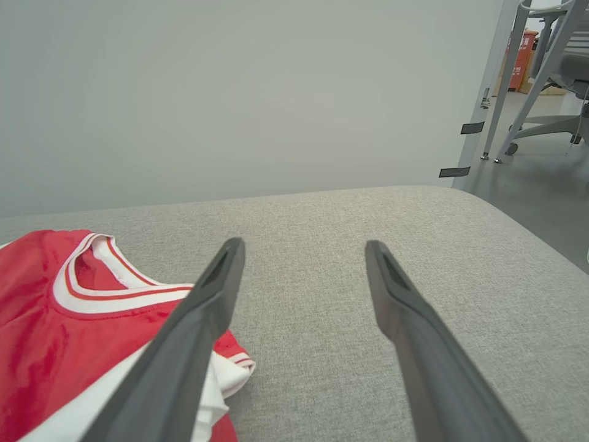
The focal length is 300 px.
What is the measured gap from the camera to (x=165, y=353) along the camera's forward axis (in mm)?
63

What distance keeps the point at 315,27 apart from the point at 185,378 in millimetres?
540

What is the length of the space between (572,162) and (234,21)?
1.836 m

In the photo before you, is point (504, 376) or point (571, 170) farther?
point (571, 170)

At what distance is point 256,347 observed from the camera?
202 millimetres

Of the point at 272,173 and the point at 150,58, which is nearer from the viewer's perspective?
the point at 150,58

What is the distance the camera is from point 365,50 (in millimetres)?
499

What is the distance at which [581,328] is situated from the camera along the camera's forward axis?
22.1 cm

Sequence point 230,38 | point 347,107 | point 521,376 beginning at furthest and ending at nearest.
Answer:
point 347,107
point 230,38
point 521,376

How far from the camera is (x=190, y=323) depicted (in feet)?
0.236

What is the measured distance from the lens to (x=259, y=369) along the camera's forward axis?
0.190 metres

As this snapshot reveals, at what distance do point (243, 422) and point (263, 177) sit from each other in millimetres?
492

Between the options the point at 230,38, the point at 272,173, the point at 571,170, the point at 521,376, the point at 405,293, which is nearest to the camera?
the point at 405,293

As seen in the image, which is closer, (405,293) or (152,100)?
(405,293)

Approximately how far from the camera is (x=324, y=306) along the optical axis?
0.763 ft

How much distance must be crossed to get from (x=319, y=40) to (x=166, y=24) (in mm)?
242

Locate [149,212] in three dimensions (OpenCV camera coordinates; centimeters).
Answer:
(-18.3, -1.0, 37.8)

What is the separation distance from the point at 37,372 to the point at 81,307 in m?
0.050

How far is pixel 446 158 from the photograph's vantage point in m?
0.624

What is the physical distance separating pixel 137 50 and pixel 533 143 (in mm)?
2073

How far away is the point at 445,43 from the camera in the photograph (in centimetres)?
50.4

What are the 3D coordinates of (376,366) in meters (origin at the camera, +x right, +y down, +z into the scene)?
(0.052, 0.093, 0.191)

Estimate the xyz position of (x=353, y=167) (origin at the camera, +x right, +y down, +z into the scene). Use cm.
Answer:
(12.1, -11.0, 61.7)
